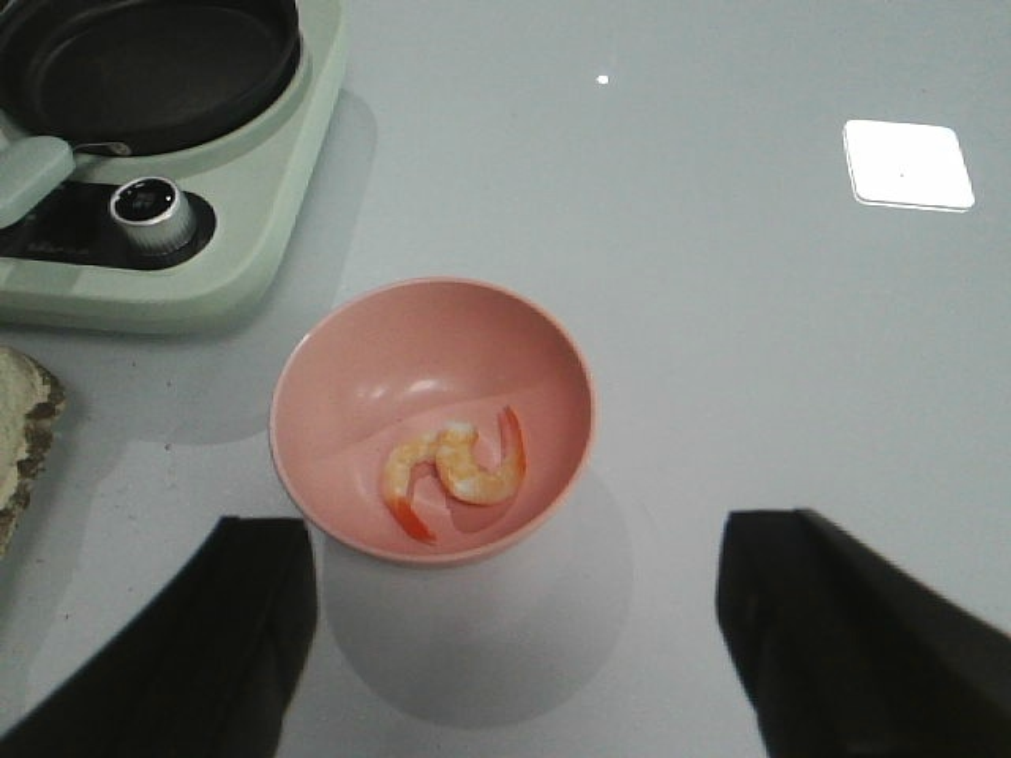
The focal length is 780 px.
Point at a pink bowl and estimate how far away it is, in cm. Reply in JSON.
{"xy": [422, 354], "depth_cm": 37.1}
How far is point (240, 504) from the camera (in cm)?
36.2
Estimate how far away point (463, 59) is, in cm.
54.3
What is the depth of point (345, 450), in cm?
35.5
